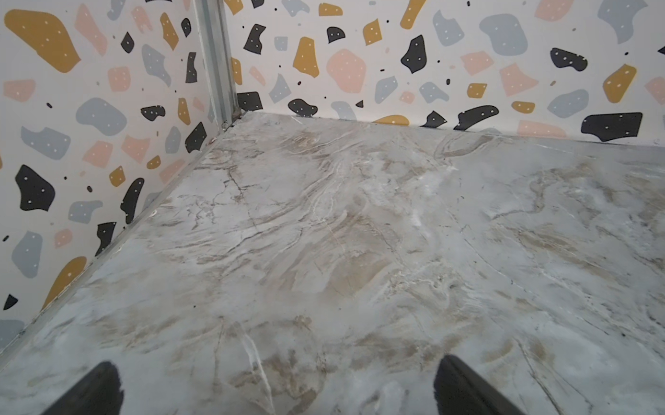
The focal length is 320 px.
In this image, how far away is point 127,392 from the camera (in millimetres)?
190

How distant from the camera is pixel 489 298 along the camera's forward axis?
26.2cm

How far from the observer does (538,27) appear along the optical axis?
419mm

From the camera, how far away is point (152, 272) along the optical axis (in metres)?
0.26

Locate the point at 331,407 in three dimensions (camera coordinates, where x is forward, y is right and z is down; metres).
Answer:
(0.197, -0.002, 0.109)

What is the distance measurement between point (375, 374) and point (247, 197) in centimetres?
20.1

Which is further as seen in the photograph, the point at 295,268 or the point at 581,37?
the point at 581,37

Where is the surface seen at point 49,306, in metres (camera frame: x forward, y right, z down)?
(0.278, -0.278, 0.092)

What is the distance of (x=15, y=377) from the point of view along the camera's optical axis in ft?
0.61

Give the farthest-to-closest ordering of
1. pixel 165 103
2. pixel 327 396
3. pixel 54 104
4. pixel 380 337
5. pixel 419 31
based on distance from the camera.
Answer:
pixel 419 31 → pixel 165 103 → pixel 54 104 → pixel 380 337 → pixel 327 396

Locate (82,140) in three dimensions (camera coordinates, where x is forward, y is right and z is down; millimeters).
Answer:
(289, -256, -64)

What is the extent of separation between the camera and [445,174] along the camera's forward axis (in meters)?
0.38

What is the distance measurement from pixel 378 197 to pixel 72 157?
0.31 m

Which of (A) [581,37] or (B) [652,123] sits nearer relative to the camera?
(A) [581,37]

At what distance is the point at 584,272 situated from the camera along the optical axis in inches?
11.26

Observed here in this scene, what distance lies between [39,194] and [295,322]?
258 millimetres

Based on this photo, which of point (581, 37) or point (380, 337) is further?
point (581, 37)

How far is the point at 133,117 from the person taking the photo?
35.0cm

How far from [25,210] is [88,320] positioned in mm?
120

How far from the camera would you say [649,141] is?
18.62 inches

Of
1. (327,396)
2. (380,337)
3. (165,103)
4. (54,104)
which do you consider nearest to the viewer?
(327,396)

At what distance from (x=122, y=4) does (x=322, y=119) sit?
28.3 centimetres

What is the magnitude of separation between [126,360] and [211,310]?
63 mm
